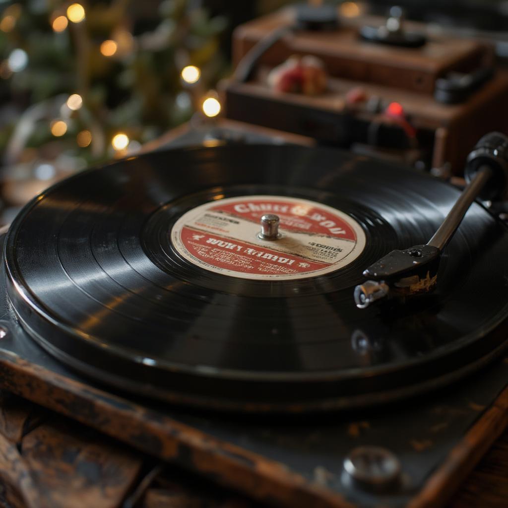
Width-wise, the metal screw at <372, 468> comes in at 2.2 cm.
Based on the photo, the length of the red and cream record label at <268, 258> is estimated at 10.1 cm.
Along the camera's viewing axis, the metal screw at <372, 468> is 42.5 cm out.
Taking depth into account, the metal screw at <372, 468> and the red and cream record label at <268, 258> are 14.9 cm apart.
